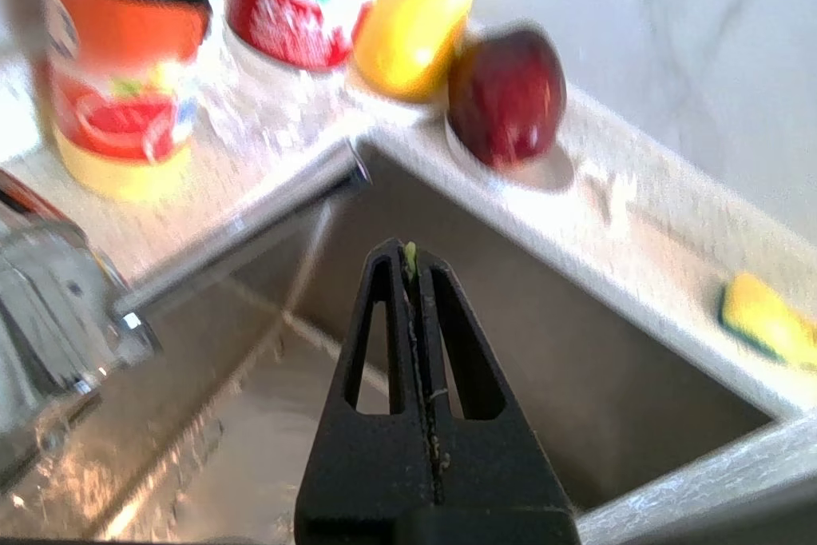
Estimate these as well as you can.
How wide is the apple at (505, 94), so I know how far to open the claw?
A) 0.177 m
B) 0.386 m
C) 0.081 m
C
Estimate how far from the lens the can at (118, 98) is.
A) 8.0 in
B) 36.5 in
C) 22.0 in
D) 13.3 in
A
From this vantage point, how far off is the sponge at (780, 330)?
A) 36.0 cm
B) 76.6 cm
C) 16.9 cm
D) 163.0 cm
A
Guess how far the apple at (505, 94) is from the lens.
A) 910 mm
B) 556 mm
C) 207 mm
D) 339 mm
D
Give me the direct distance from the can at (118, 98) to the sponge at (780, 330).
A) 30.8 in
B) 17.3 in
B
